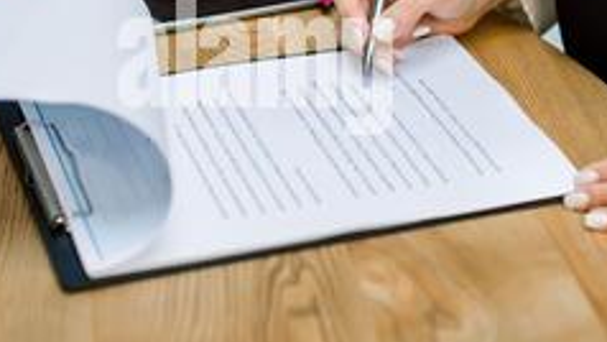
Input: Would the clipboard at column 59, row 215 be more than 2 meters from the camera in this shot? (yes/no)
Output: No.
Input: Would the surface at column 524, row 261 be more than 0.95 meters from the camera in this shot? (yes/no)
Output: Yes.
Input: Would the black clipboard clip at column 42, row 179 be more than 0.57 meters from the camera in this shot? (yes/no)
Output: Yes.
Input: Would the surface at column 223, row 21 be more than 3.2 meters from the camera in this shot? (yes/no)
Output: No.
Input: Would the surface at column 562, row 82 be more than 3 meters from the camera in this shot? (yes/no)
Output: No.
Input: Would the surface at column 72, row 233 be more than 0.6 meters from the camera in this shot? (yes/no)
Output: Yes.
